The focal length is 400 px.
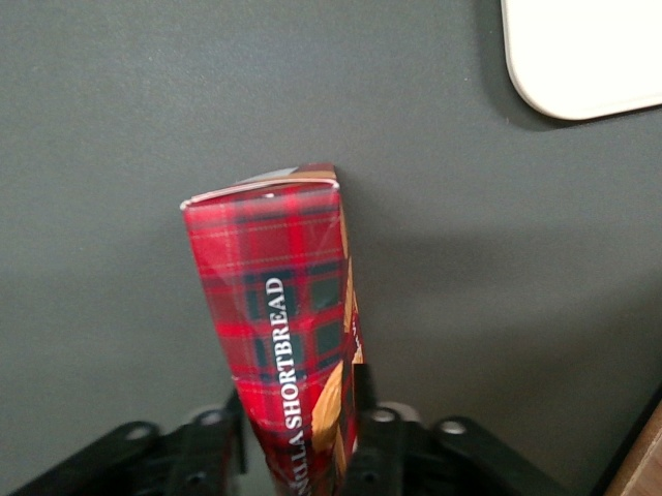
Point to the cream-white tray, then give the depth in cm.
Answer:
(590, 57), 18.8 cm

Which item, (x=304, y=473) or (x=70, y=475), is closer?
(x=70, y=475)

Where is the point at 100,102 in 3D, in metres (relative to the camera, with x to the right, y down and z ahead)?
(-0.108, -0.070, 0.185)

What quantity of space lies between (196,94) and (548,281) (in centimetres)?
20.4

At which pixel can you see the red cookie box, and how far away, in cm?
[277, 300], 9.8 cm

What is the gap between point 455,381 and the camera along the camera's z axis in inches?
8.90

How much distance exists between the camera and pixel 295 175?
170 millimetres

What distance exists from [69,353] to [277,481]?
0.514ft

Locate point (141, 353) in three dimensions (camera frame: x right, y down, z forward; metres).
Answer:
(-0.103, 0.054, 0.214)

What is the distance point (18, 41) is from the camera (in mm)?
178

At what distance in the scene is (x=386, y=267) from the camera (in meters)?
0.209

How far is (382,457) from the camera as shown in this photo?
0.091m

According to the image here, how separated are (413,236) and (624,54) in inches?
5.11

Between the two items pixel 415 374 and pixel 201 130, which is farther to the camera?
pixel 415 374

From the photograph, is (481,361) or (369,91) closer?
(369,91)

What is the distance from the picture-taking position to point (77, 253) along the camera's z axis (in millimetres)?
200

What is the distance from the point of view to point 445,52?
0.188 metres

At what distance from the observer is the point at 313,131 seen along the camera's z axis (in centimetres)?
19.3

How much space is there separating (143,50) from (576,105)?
205mm
